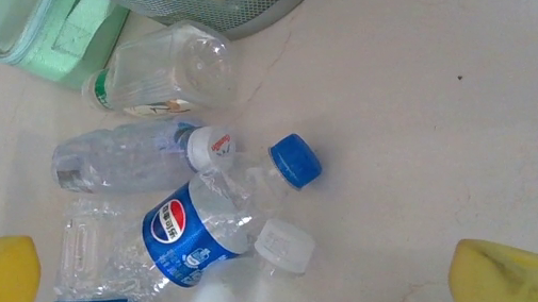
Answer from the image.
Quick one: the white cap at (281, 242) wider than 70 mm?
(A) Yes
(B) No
B
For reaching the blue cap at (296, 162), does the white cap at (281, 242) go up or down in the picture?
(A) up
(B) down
A
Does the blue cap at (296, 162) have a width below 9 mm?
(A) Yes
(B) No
B
